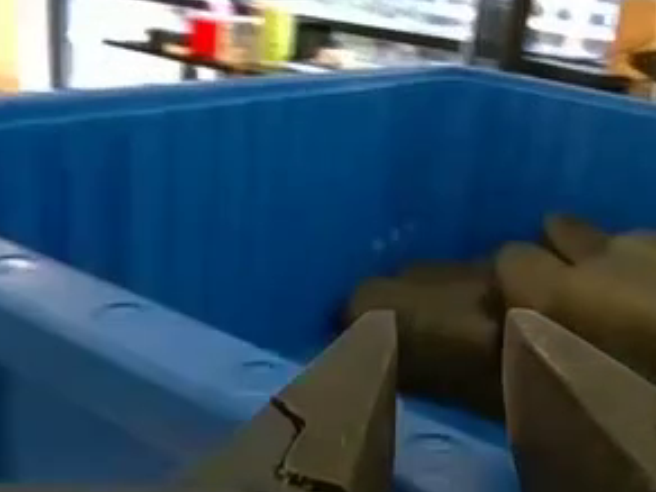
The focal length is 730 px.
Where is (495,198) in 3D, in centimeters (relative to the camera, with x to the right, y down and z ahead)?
(15.1, -4.2, 64.2)

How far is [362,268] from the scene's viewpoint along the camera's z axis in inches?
23.18

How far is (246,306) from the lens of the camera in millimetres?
467

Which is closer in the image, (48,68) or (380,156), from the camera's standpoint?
(380,156)

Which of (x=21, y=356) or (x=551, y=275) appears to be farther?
(x=551, y=275)

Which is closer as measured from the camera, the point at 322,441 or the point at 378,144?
the point at 322,441

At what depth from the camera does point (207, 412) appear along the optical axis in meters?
0.12

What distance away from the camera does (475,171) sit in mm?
648

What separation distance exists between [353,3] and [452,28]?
0.60 metres

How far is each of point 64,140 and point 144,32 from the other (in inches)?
100.25

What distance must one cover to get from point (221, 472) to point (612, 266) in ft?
1.38

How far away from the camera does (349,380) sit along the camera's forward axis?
0.08 metres

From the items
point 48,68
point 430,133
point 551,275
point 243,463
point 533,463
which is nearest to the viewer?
point 243,463

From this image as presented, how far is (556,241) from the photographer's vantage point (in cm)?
55.0

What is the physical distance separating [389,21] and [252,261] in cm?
360.3

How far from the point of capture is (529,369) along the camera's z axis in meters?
0.09

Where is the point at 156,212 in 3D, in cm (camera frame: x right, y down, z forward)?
(-8.6, -1.7, 37.6)

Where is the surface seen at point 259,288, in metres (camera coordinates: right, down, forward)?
(-0.043, 0.027, 0.474)

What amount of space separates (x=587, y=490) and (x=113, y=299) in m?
0.10

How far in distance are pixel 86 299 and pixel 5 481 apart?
0.259 feet

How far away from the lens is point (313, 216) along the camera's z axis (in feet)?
1.66

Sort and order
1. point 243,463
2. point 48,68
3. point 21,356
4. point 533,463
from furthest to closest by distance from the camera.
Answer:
point 48,68 > point 21,356 > point 533,463 > point 243,463

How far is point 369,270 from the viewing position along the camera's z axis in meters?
0.60
